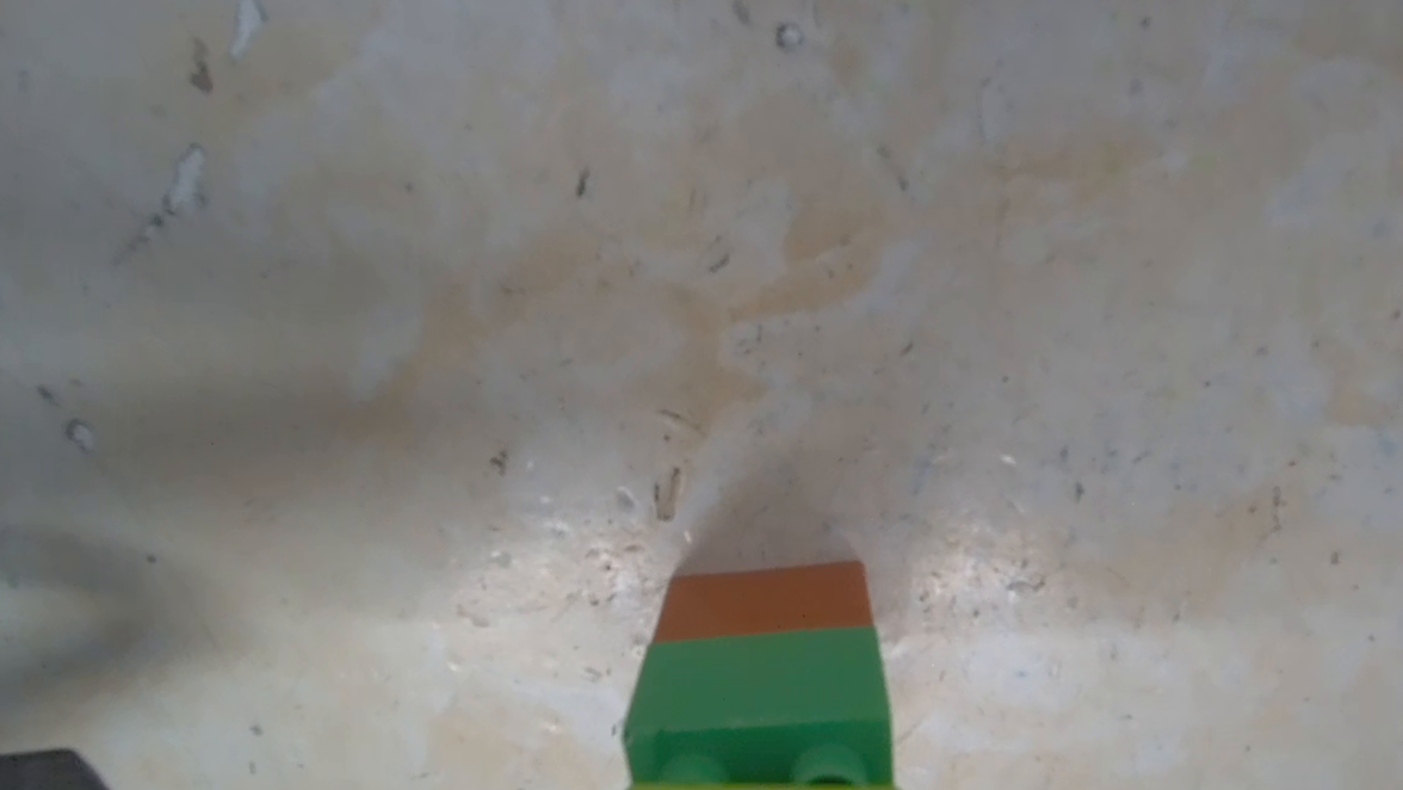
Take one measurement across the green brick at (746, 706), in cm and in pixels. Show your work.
Real size ≈ 3.0 cm
Edge pixels: (630, 706), (887, 706)
Size in pixels = 887 − 630 = 257 px
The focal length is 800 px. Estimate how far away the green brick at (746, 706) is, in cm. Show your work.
Depth = focal length × real size / size in pixels = 800 × 3.0 / 257 = 9.3 cm
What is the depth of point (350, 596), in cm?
13.3
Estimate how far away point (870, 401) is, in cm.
11.9
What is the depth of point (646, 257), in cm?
11.3
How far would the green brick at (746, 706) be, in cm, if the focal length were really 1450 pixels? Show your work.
Depth = focal length × real size / size in pixels = 1450 × 3.0 / 257 = 16.9 cm
